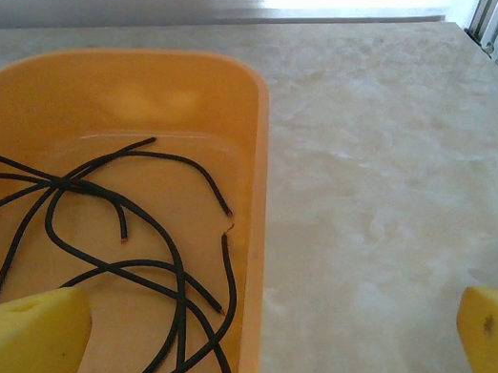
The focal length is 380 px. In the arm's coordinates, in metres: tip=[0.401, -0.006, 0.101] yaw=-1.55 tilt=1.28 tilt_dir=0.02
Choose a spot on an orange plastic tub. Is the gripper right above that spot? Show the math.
Orange plastic tub: at (53, 111)
Spot straight below the gripper: (274, 346)
Offset right in the picture: about -0.143 m
Offset up in the picture: about 0.158 m
Picture right, in the arm's axes = (cos(yaw), sin(yaw)) = (cos(-1.55), sin(-1.55)) = (0.021, -1.000)
Picture up, in the arm's axes = (-sin(yaw), cos(yaw)) = (1.000, 0.021)
Move = offset right * picture right + offset up * picture up = -0.143 * (0.021, -1.000) + 0.158 * (1.000, 0.021) = (0.155, 0.146) m
Target = tip + move = (0.401, -0.006) + (0.155, 0.146) = (0.556, 0.140) m
Distance to move = sqrt(0.155^2 + 0.146^2) = 0.213 m
Lined up (within 0.02 m)? 0.213 >= 0.02, so no
